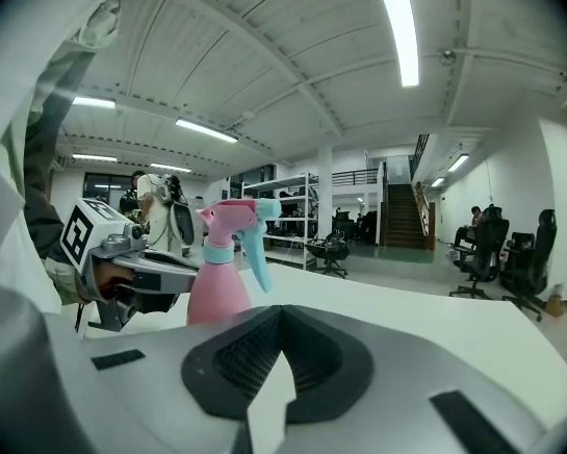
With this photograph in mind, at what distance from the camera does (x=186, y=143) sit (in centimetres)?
309.9

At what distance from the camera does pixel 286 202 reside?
11.222ft

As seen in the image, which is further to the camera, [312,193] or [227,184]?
[227,184]

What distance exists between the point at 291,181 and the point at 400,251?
9.793 ft

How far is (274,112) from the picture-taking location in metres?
2.44

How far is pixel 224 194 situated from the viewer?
16.168 ft

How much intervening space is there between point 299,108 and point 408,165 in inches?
157.76

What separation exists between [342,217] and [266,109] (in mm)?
2330

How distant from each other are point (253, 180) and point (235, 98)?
2.90 meters

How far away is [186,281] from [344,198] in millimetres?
5165

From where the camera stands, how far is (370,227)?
410.6 cm

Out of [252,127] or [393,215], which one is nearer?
[252,127]

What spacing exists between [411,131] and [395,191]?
2.45 m

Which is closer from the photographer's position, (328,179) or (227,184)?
(328,179)

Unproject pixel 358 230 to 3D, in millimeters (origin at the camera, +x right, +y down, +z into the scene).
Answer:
(2150, 102, 4283)

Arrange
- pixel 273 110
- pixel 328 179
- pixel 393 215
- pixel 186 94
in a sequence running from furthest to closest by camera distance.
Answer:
pixel 393 215 → pixel 328 179 → pixel 273 110 → pixel 186 94

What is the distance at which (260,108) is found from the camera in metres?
2.29

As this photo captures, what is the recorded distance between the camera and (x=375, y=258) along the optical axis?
2.76m

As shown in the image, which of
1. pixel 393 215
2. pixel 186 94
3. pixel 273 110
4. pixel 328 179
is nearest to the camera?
pixel 186 94

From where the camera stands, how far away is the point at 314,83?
173.4cm

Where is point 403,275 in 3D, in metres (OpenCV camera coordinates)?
(2.159, 0.867, 2.384)

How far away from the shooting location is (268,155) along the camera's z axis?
12.415 ft

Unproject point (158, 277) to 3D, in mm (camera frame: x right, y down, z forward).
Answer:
(-133, 54, 137)
